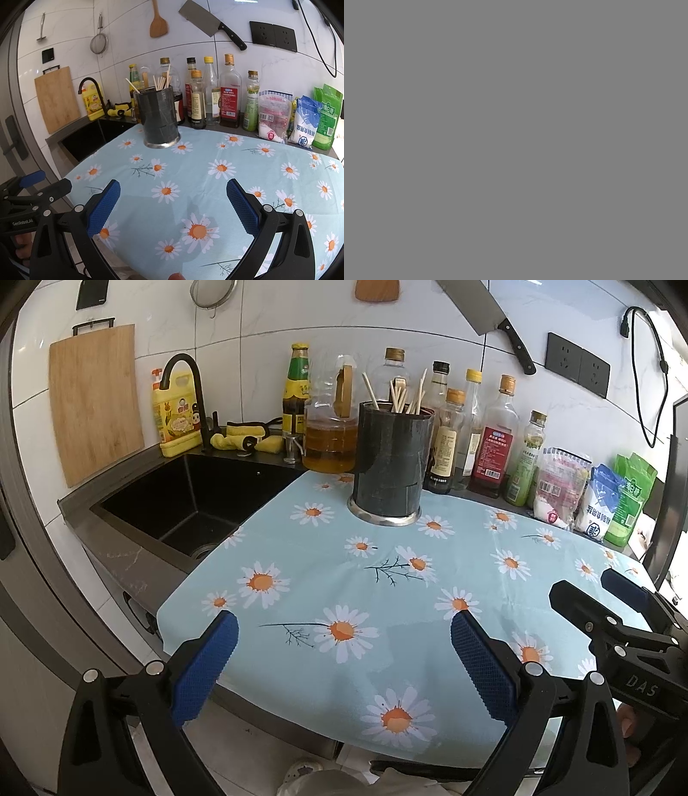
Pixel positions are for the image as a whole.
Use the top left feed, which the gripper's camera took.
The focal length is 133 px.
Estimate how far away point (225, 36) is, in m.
0.322
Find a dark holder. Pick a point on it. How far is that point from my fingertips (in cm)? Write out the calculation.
Where the fingertips would meet: at (172, 179), depth ≈ 12.9 cm
Dark holder: at (160, 119), depth ≈ 34.5 cm
Ahead = object depth − fingertip depth = 34.5 − 12.9 = 21.6 cm
Right of the fingertips ≈ -3.1 cm
Down from the fingertips ≈ -10.1 cm
Total distance = √(ahead² + right² + down²) = √(21.6² + (-3.1)² + (-10.1)²) = 24.0 cm
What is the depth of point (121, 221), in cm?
19.4
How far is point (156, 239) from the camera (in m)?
0.164
